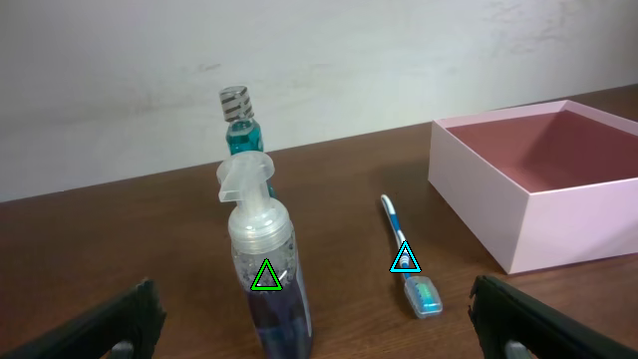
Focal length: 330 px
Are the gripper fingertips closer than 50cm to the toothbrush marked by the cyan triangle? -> yes
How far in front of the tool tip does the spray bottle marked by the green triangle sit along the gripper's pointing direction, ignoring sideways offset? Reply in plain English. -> 7.7cm forward.
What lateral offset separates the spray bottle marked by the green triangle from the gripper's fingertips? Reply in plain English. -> From here, 3.1cm to the left.
